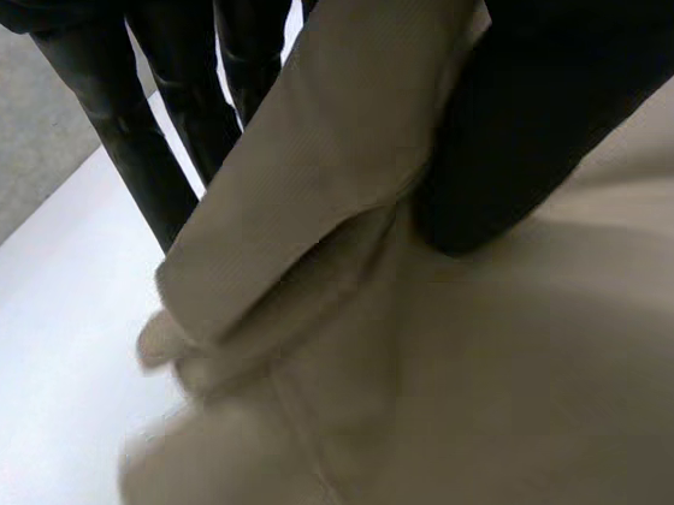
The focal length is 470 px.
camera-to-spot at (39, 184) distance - 0.534 meters
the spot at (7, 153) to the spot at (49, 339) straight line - 0.304 meters
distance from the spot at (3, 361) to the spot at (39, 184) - 0.277 meters
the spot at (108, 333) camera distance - 0.287 meters
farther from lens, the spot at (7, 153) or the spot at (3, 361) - the spot at (7, 153)
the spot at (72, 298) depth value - 0.336 meters
